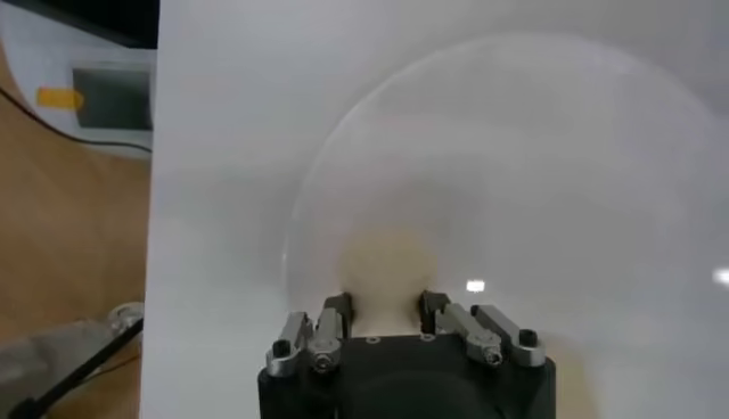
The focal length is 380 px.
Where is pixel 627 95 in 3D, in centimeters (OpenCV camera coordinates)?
(18.8, -8.6, 27.2)

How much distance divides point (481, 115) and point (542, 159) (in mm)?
55

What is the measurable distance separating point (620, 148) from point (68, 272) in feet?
4.084

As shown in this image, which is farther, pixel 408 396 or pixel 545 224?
pixel 545 224

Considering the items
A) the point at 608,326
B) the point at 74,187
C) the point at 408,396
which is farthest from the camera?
the point at 74,187

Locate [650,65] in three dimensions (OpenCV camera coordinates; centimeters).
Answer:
(20.5, -10.8, 27.2)

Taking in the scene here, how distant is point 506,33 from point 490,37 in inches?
0.47

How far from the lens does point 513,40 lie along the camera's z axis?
0.898 feet

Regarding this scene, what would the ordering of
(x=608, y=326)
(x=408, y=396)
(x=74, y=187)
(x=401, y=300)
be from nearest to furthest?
(x=408, y=396), (x=401, y=300), (x=608, y=326), (x=74, y=187)

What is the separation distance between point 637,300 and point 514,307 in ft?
0.295

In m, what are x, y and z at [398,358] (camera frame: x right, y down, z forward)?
(0.012, 0.058, 0.150)

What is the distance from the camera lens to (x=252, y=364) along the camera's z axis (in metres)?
0.284

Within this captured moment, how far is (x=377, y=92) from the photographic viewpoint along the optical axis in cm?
27.4

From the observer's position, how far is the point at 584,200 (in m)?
0.273

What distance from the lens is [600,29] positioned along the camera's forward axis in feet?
0.894

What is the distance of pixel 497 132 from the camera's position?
27.1 cm

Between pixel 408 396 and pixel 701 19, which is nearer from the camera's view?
pixel 408 396

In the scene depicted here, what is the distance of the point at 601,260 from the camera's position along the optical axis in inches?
10.81

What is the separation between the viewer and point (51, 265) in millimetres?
1003

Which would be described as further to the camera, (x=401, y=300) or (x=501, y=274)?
(x=501, y=274)

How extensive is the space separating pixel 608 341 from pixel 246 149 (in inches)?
11.94

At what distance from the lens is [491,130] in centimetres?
27.1

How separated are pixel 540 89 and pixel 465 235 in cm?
11.7
